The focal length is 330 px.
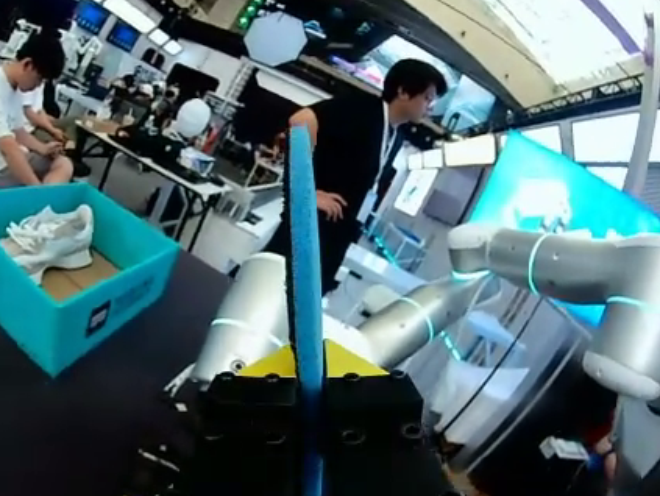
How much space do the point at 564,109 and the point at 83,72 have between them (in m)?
7.918

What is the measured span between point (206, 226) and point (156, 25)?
5.898 m

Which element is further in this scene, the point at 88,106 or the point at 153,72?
the point at 153,72

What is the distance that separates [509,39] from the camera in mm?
4109

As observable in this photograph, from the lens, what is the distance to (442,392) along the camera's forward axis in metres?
2.008

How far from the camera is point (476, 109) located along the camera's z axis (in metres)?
5.661

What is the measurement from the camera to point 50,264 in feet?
1.498

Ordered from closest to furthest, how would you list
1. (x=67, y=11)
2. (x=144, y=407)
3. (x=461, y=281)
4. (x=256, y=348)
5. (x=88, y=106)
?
1. (x=256, y=348)
2. (x=144, y=407)
3. (x=461, y=281)
4. (x=88, y=106)
5. (x=67, y=11)

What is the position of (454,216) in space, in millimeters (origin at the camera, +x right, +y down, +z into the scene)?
(2238, -536, 5604)

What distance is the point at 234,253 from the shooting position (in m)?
2.535

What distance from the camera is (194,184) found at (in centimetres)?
186.4

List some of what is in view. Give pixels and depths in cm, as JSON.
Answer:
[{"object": "insole", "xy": [308, 301], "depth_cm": 9.7}]

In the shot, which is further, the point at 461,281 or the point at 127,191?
the point at 127,191

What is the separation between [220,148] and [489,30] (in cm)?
515.9

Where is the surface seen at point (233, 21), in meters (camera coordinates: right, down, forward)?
(-1.944, -4.583, 5.344)

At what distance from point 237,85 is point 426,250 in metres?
4.771

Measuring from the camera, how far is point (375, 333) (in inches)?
19.07

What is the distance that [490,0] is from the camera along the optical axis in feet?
12.203
